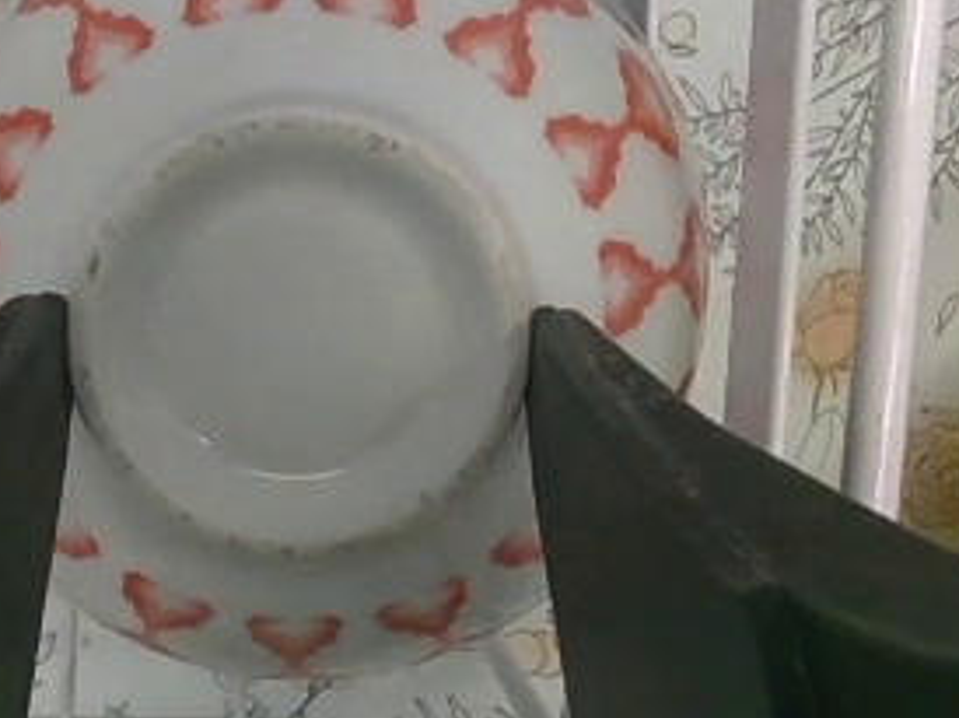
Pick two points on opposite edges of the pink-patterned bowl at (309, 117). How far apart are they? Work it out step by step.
True span ≈ 8.0 cm
Opposite edges: (77, 413), (641, 47)
Span in pixels = √((641 - 77)² + (413 - 47)²) = 672 px
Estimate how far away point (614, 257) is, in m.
0.156
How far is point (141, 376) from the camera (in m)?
0.148
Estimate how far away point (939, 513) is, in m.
0.267
